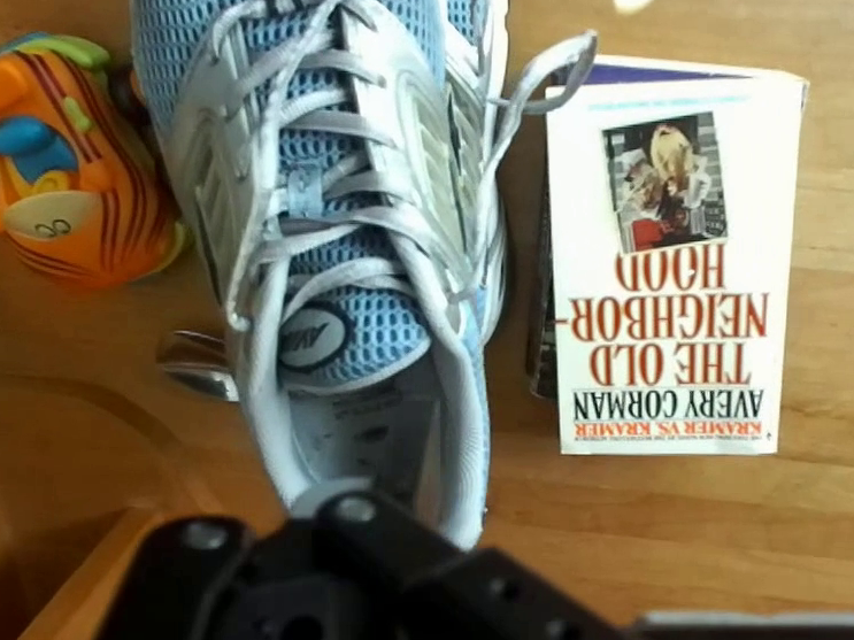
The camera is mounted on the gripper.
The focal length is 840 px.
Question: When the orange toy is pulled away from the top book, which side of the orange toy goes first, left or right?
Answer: left

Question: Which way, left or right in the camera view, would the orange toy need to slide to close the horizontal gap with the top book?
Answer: right

